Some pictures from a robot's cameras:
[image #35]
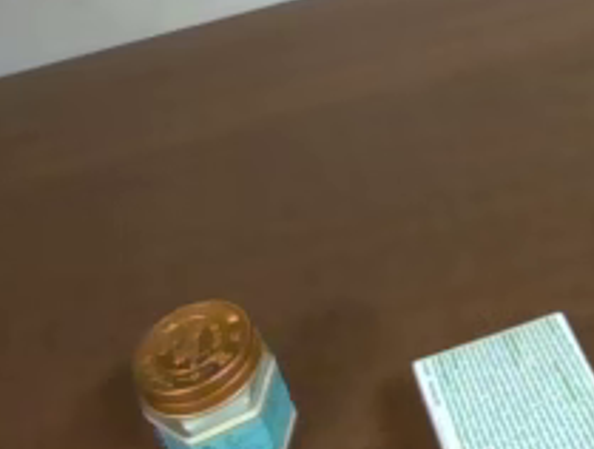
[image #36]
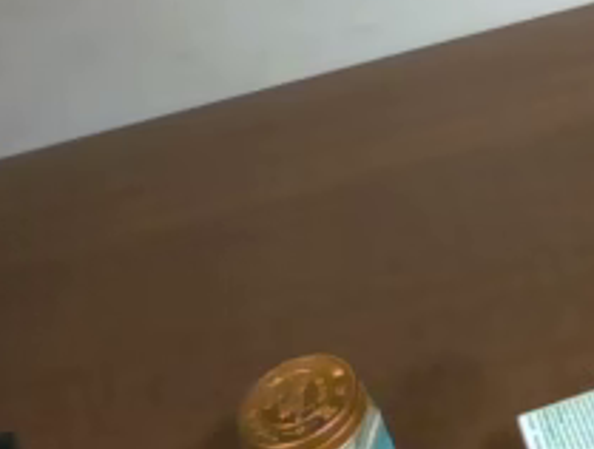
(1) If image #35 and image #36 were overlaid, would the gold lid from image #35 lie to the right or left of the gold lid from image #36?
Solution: left
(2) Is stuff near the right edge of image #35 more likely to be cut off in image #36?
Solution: yes
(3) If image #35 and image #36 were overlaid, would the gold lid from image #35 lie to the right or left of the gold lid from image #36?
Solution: left
